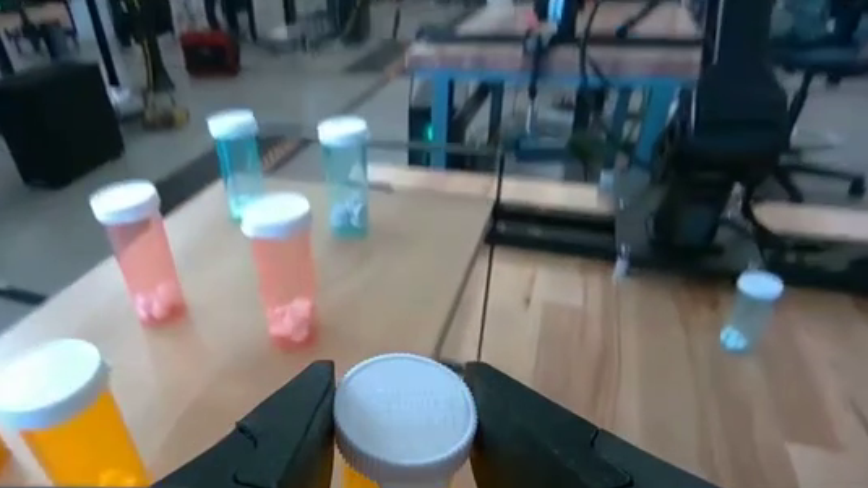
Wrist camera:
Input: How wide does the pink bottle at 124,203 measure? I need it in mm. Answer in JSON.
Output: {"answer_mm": 23}
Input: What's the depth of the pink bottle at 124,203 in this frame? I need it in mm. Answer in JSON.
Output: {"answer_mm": 218}
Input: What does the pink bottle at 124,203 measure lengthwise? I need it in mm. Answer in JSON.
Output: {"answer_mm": 66}
